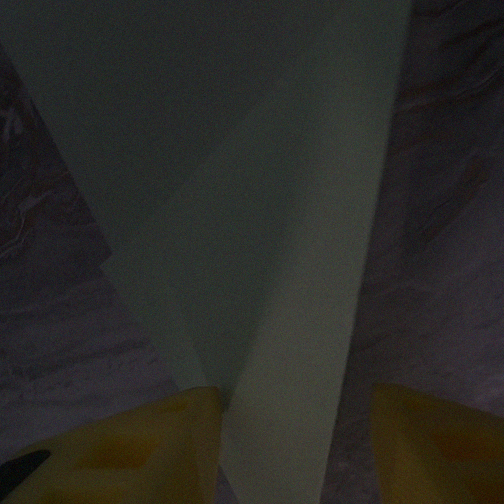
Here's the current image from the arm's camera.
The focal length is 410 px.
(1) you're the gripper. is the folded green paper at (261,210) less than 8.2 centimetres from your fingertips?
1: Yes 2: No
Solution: 1
